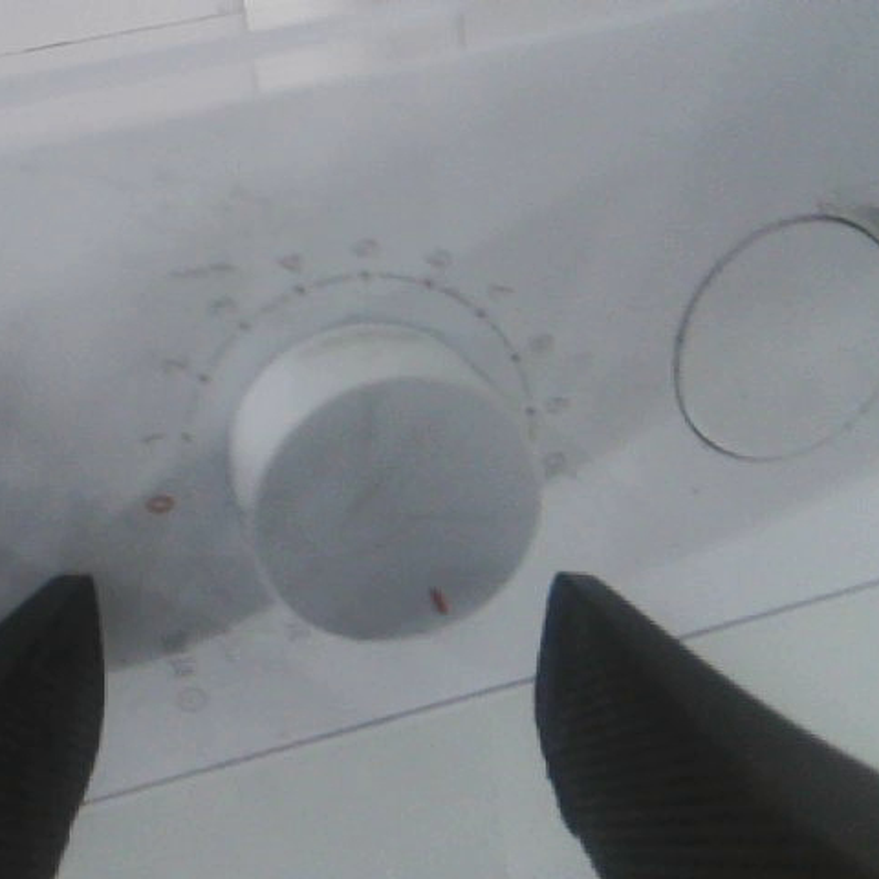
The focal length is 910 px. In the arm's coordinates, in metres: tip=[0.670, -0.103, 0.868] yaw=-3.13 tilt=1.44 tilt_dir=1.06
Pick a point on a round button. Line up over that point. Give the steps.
Round button: at (790, 337)
Spot straight below the gripper: (392, 621)
Offset right in the picture ≈ -0.024 m (measured in the arm's xy plane; from this camera angle, the point appears right of the landing spot)
Offset up in the picture ≈ -0.001 m
Picture right, in the arm's axes = (cos(yaw), sin(yaw)) = (cos(-3.13), sin(-3.13)) = (-1.000, -0.012)
Picture up, in the arm's axes = (-sin(yaw), cos(yaw)) = (0.012, -1.000)
Move = offset right · picture right + offset up · picture up = -0.024 · (-1.000, -0.012) + (-0.001) · (0.012, -1.000) = (0.024, 0.001) m
Goal = tip + move = (0.670, -0.103) + (0.024, 0.001) = (0.694, -0.102) m
Distance to move = √(0.024² + 0.001²) = 0.024 m
Lined up before the move (within 0.02 m)? 0.024 ≥ 0.02, so no
